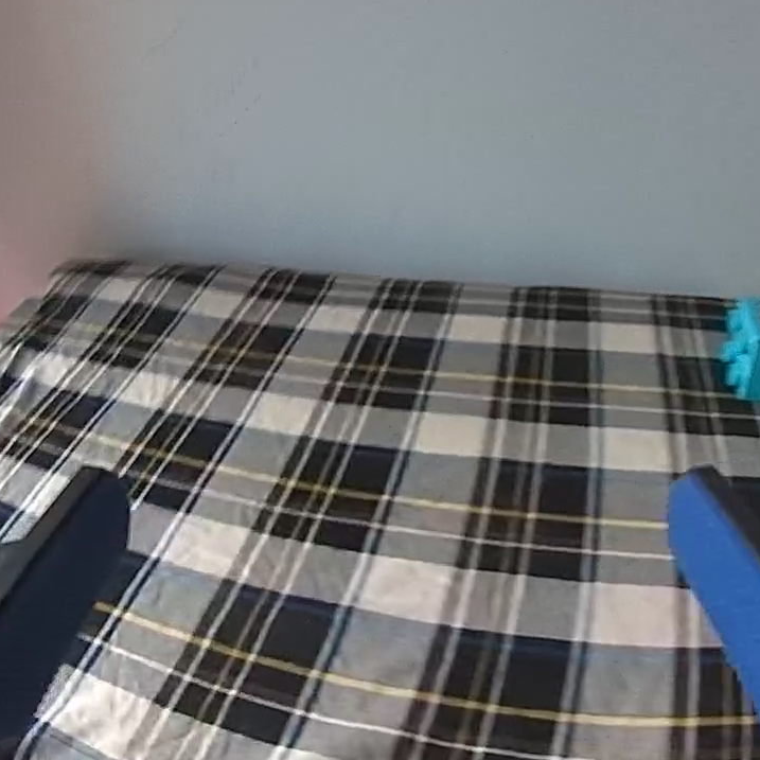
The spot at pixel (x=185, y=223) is 2 cm above the table.
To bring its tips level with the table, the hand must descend 7 cm.
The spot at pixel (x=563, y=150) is 7 cm above the table.
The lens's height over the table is 16 cm.
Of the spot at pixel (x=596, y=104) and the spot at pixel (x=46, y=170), the spot at pixel (x=46, y=170) is lower.
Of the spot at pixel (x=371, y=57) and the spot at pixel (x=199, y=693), the spot at pixel (x=371, y=57) is higher.
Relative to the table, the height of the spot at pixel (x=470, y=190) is 4 cm.
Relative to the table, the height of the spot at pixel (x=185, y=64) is 12 cm.
